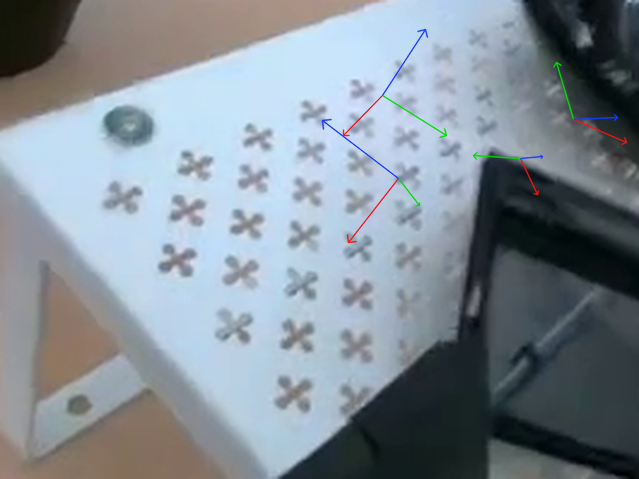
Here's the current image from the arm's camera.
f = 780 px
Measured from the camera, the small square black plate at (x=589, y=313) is 15.1 centimeters away.
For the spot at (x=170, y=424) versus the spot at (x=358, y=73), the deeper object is the spot at (x=170, y=424).
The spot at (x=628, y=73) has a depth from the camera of 18.4 centimeters.
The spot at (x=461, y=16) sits 21.9 centimeters from the camera.
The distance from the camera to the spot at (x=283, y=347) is 14.3 centimeters.
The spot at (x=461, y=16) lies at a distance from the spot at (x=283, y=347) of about 12.2 centimeters.
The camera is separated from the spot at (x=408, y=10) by 21.2 centimeters.
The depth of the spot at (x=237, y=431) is 13.2 centimeters.
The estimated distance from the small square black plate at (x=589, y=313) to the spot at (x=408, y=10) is 10.4 centimeters.
